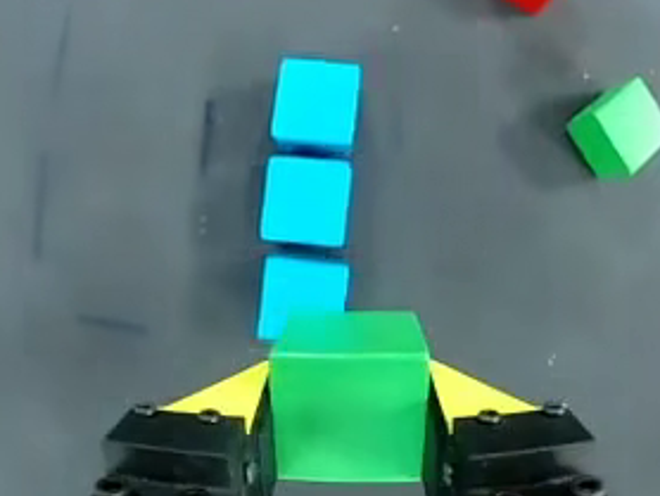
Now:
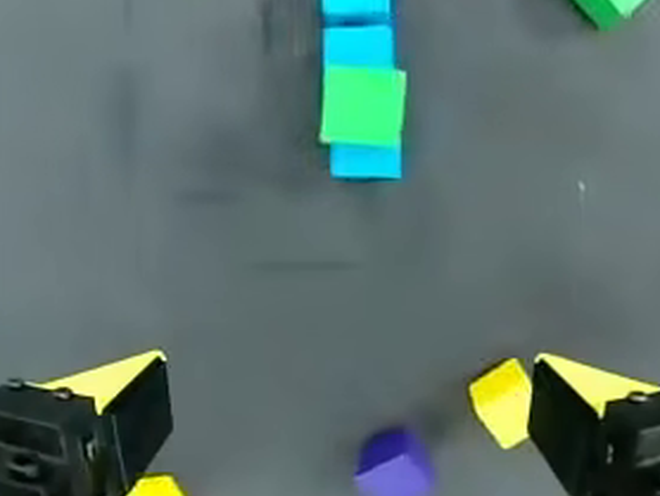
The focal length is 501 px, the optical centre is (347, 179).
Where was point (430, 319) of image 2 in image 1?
[359, 488]
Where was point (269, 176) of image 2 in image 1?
[189, 311]
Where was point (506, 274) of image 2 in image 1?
hidden
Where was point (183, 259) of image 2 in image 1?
[87, 382]
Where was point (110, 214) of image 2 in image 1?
[14, 314]
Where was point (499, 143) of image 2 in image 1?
[463, 307]
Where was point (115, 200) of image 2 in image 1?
[20, 300]
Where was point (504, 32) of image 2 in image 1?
[487, 174]
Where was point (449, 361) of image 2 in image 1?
out of view
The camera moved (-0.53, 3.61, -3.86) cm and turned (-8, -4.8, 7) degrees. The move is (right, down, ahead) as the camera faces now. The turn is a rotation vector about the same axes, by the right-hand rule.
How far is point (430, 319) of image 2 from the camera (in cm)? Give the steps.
Match in image 1: (359, 488)
Lens distortion: too large to triangulate
Estimated depth ≈ 25.0 cm
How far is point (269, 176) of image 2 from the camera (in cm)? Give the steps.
Match in image 1: (189, 311)
Lens distortion: too large to triangulate
Estimated depth ≈ 25.3 cm
